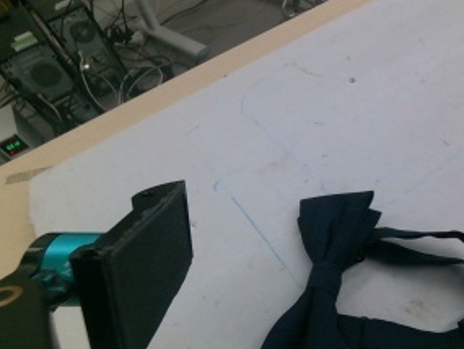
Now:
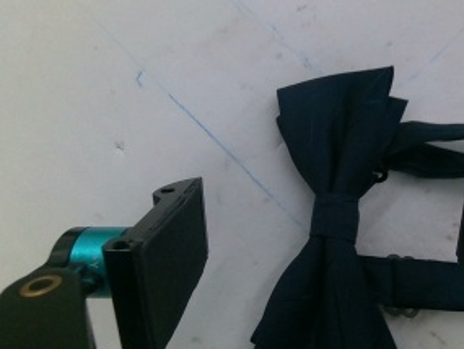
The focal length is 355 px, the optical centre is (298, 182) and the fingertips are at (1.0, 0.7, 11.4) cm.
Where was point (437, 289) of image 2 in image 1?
[393, 342]
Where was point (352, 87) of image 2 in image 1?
[346, 200]
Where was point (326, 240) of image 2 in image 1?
[316, 290]
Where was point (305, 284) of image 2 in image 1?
[295, 319]
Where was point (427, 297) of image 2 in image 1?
[385, 347]
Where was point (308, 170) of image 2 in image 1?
[311, 248]
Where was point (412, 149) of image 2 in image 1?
[383, 244]
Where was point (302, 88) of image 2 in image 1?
[316, 199]
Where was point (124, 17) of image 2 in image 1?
[215, 150]
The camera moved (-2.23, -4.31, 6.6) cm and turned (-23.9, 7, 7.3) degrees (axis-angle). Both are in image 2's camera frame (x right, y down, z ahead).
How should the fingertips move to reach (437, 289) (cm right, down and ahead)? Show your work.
Match in image 1: (393, 342)
Lens distortion: small
Corrected for the turn = (393, 342) rotated by (23.9, -7, -7.3) degrees = (350, 174)
Disparity in y = 174 - 289 = -115 px
Pixels from centre = 174 - 182 = -8 px
Depth = (focal length * move down - pixels from centre * move ahead) / disparity = (355 * (-4.31) - (-8) * 6.6) / (-115) = (-1530.05 - (-52.8)) / (-115) = -1477.25 / (-115) = 12.8 cm
Right of the camera = (x - centre x) * depth / focal length = (437 - 298) * 12.8 / 355 = 5.0 cm
Down from the camera = (y - centre y) * depth / focal length = (289 - 182) * 12.8 / 355 = 3.9 cm
Offset = (right, down, depth) - fingertips = (5.0, 3.9, 12.8) - (1.0, 0.7, 11.4) = (4.0, 3.2, 1.4) cm
Between the fingers? no
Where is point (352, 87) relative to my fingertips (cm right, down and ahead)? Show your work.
Match in image 1: (346, 200)
Lens distortion: small
Corrected for the turn = (346, 200) rotated by (23.9, -7, -7.3) degrees = (296, 43)
Disparity in x = 296 - 352 = -56 px
Pixels from centre = 296 - 298 = -2 px
Depth = (focal length * move right - pixels from centre * move ahead) / disparity = (355 * (-2.23) - (-2) * 6.6) / (-56) = (-791.65 - (-13.2)) / (-56) = -778.45 / (-56) = 13.9 cm
Right of the camera = (x - centre x) * depth / focal length = (352 - 298) * 13.9 / 355 = 2.1 cm
Down from the camera = (y - centre y) * depth / focal length = (87 - 182) * 13.9 / 355 = -3.7 cm
Offset = (right, down, depth) - fingertips = (2.1, -3.7, 13.9) - (1.0, 0.7, 11.4) = (1.1, -4.4, 2.5) cm
Between the fingers? no
